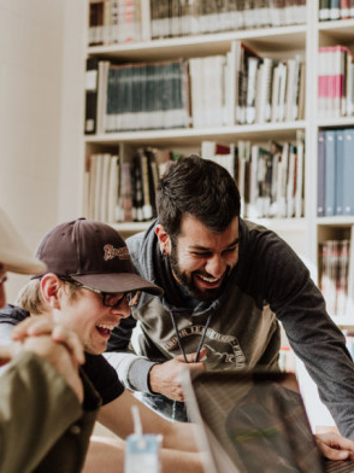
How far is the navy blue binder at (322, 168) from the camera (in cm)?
352.0
